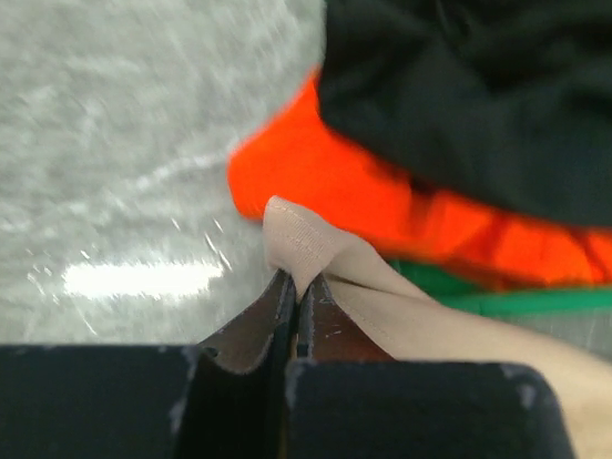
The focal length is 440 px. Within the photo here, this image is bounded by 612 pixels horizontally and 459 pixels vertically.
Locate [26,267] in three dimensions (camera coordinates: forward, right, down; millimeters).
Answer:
(229, -145, 20)

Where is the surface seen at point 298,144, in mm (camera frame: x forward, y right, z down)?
(196, -3, -38)

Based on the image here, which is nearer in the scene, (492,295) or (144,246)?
(492,295)

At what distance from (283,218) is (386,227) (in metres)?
0.062

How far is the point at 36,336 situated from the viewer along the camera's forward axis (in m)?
0.226

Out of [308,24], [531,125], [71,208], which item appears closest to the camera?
[531,125]

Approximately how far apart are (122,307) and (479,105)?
200 millimetres

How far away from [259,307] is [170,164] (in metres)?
0.167

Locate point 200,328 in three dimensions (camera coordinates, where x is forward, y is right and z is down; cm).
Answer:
(23.9, -5.7, 5.4)

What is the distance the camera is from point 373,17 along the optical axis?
0.164 m

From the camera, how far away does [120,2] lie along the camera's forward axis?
0.831 ft

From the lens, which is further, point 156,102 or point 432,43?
point 156,102

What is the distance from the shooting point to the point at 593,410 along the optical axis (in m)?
0.229

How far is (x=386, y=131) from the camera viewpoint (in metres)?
0.182

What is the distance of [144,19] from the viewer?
10.01 inches

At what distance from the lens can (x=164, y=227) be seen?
242mm

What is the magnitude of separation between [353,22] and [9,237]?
203 millimetres

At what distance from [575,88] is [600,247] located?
88 mm

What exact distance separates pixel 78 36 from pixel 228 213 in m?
0.133

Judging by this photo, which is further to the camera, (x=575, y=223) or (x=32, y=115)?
(x=32, y=115)

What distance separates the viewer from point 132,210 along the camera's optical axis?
9.48 inches

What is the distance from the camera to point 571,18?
0.167 m

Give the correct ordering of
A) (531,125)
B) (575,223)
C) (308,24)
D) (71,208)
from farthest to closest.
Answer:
(308,24) → (71,208) → (575,223) → (531,125)
